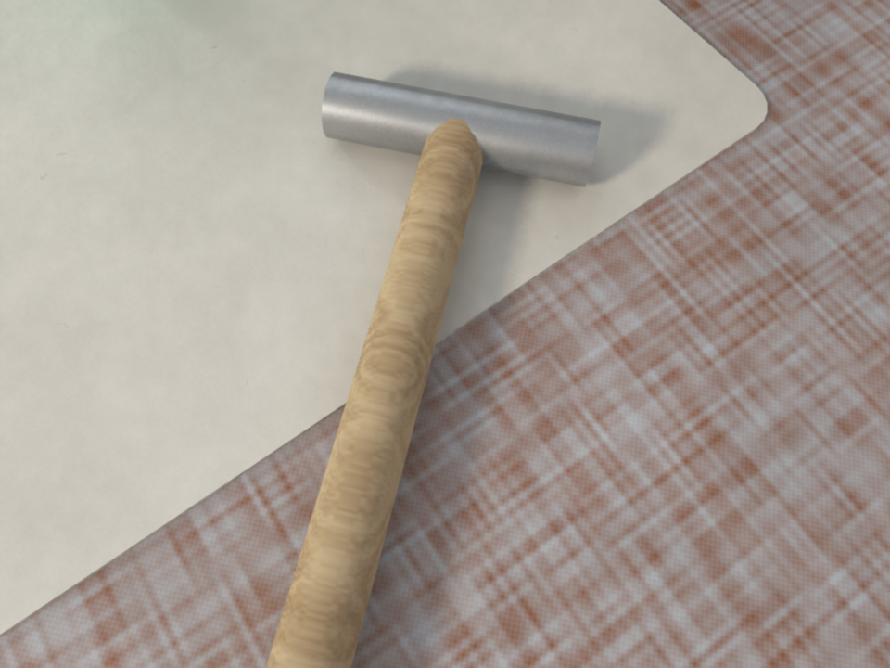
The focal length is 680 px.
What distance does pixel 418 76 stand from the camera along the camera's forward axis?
12.09 inches

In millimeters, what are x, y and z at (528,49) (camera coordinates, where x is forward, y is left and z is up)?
(313, -39, 131)

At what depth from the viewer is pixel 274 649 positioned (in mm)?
200

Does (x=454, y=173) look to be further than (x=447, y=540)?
Yes

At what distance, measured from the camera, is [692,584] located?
0.744ft

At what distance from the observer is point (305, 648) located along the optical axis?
195 mm

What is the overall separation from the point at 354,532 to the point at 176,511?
7.1cm

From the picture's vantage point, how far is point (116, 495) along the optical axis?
237 mm

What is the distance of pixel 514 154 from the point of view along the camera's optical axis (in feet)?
0.876

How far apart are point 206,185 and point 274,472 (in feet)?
0.417

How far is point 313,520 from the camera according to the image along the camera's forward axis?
21.4cm

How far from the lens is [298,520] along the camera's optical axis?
0.235m

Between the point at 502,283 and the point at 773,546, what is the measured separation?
0.439 ft

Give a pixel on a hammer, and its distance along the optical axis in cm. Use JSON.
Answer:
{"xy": [403, 328], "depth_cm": 23.3}

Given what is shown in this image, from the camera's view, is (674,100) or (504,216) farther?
(674,100)

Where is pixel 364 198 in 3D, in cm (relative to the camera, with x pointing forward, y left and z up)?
(28.3, 3.4, 5.7)

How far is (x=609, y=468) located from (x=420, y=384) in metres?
0.074

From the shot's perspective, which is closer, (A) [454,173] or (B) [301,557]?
(B) [301,557]
